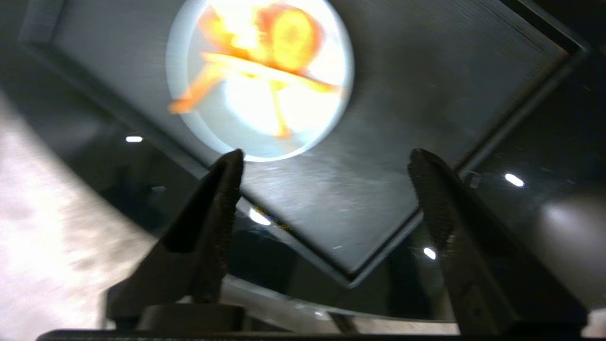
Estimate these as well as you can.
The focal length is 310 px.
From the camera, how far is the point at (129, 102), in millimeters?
274 mm
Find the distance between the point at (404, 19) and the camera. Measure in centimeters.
21.9 cm
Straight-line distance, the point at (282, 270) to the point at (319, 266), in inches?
1.5 in
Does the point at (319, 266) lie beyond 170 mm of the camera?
yes
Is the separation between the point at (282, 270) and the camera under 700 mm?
yes
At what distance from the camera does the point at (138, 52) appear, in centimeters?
26.3 cm
